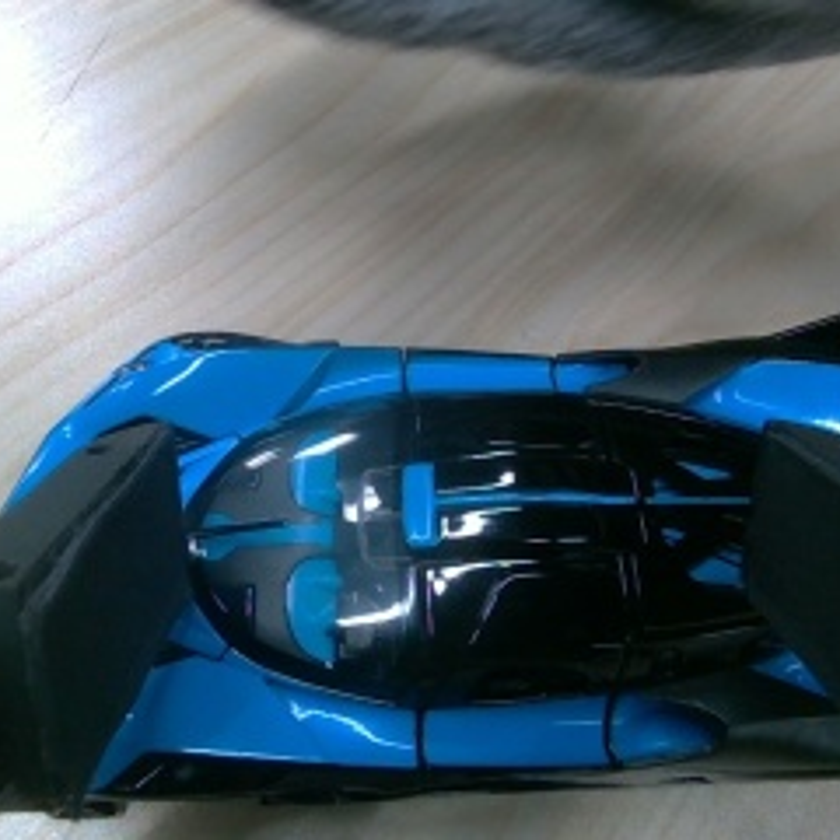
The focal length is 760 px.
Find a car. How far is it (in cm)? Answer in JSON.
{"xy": [470, 621], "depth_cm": 9.4}
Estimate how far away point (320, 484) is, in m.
0.107
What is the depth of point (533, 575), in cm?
9.4
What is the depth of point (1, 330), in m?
0.146
